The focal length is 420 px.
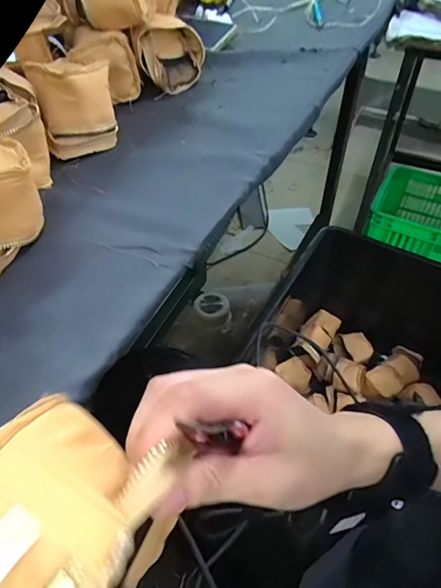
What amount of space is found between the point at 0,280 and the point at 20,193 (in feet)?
0.221

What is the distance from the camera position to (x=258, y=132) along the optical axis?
459 mm

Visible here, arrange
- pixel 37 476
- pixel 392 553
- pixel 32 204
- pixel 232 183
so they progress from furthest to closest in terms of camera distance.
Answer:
pixel 232 183 → pixel 32 204 → pixel 392 553 → pixel 37 476

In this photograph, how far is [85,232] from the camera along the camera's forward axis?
14.00 inches

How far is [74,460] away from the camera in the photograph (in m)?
0.178

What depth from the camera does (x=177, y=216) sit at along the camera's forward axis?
0.374 m

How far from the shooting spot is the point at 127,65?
1.618 ft

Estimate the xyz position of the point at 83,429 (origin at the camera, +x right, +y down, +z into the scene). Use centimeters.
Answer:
(-6.4, 6.3, 19.8)

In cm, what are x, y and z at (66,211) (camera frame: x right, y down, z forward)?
(-13.8, -7.4, 38.1)

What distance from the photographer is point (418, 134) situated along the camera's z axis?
2008mm

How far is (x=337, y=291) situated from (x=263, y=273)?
0.248 m

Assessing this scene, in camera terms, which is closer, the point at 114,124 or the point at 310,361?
the point at 114,124

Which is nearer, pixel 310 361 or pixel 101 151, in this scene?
pixel 101 151

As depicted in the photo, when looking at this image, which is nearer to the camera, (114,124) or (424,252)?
(114,124)

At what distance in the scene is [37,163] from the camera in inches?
15.70

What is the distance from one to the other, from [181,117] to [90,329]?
0.305 meters

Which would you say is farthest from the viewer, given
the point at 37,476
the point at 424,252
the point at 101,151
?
the point at 424,252

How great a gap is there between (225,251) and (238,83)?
0.982m

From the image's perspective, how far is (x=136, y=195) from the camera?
1.285ft

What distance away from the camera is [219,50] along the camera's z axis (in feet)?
1.957

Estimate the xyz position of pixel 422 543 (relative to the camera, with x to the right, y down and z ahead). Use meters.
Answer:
(0.141, 0.174, 0.296)

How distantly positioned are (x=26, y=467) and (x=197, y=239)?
0.737ft

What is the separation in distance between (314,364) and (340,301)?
1.057ft
